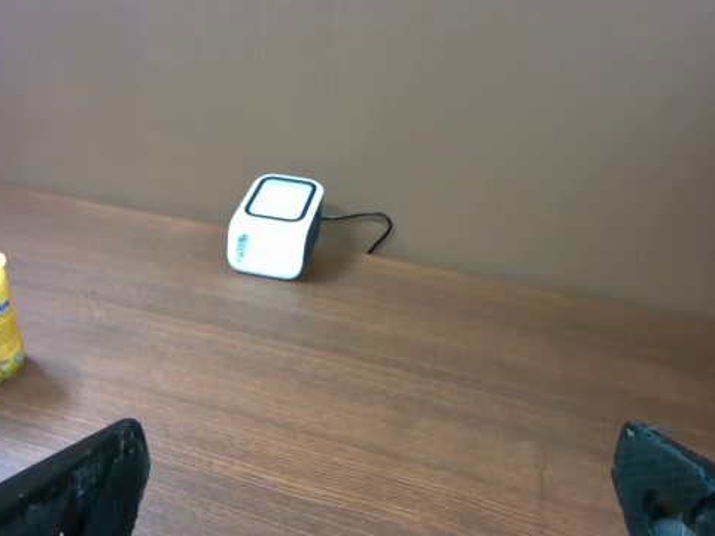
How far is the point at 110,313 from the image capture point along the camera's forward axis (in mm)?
465

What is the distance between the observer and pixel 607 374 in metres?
0.452

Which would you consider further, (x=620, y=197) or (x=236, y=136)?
(x=236, y=136)

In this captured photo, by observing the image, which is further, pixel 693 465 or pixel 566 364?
pixel 566 364

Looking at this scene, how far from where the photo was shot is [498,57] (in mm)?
532

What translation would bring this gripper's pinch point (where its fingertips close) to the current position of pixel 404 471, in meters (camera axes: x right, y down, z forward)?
(0.028, 0.104, 0.233)

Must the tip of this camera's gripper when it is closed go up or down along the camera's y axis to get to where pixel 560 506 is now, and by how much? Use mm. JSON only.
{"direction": "down", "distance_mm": 123}

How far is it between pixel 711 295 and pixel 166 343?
2.062 feet

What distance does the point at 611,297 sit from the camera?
0.610 m

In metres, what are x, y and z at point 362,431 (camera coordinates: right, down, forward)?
(0.004, 0.120, 0.357)

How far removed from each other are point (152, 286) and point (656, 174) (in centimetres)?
57.6

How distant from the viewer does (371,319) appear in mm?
502

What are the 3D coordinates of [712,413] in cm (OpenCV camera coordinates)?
(31.8, 13.0, 41.3)

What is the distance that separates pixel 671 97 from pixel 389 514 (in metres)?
0.511

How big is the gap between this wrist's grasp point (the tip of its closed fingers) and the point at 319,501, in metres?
0.235

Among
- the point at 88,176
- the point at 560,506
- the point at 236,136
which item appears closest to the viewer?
the point at 560,506

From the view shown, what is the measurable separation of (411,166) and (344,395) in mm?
326

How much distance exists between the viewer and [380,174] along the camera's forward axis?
62.1 cm

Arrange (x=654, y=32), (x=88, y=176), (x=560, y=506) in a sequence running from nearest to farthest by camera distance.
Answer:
(x=560, y=506)
(x=654, y=32)
(x=88, y=176)

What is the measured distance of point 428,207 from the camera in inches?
24.53

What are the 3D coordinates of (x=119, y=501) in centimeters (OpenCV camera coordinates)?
(-4.2, 4.2, 8.8)

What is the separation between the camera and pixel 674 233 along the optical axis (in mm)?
560

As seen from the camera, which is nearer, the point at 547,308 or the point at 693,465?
the point at 693,465

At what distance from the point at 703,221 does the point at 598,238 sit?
11.8cm

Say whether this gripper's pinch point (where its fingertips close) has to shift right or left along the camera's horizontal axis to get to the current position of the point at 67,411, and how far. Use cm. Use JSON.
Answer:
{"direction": "left", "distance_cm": 20.9}

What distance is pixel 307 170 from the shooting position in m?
0.643

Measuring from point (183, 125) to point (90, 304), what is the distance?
0.961 ft
